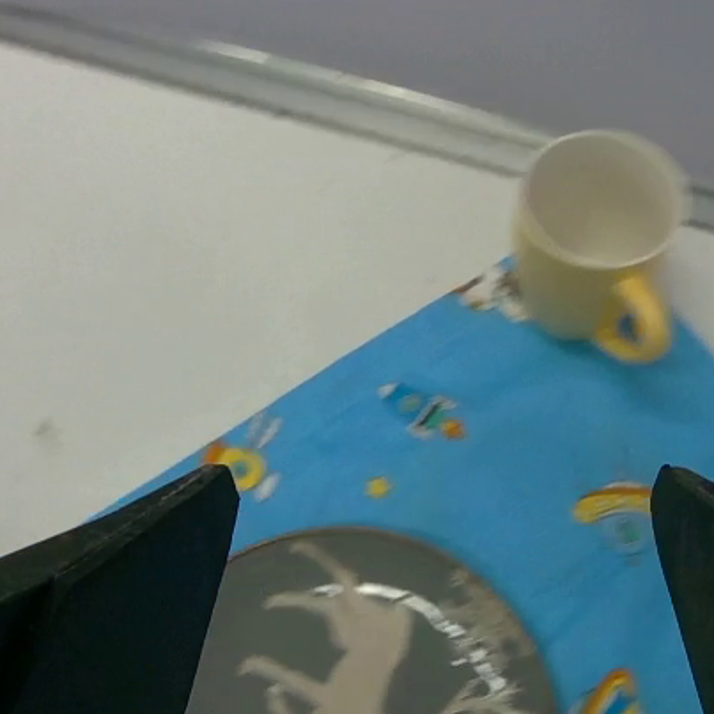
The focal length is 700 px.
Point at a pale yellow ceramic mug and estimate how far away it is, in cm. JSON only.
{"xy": [605, 197], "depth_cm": 35.7}
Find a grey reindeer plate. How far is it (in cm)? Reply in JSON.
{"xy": [371, 677], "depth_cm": 33.7}
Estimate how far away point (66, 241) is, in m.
0.447
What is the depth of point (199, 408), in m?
0.401
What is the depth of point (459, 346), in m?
0.411
